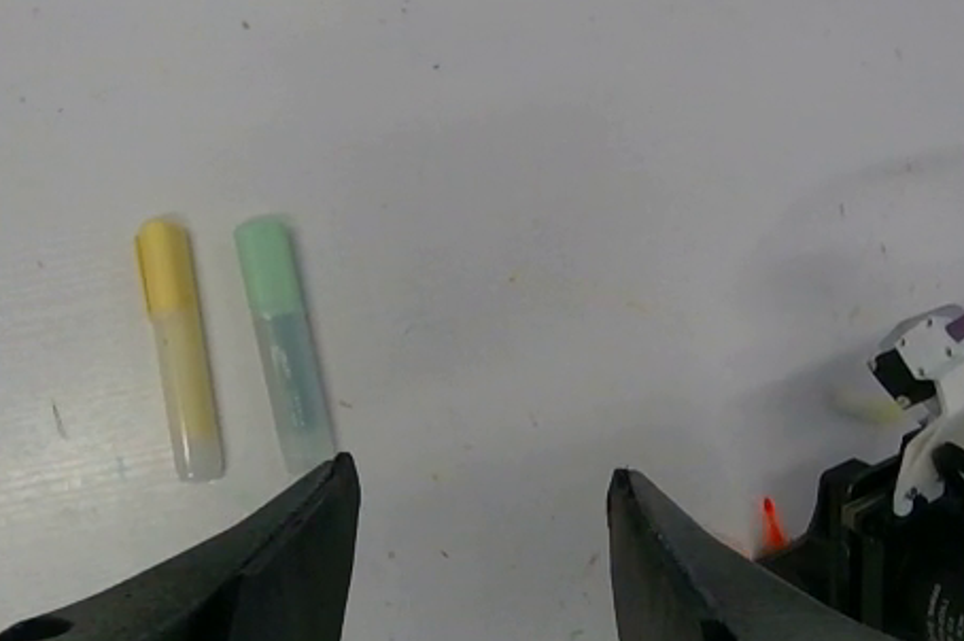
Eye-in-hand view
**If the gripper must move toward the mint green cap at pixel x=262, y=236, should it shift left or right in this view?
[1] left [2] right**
1

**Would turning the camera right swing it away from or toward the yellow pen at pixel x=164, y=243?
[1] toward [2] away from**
2

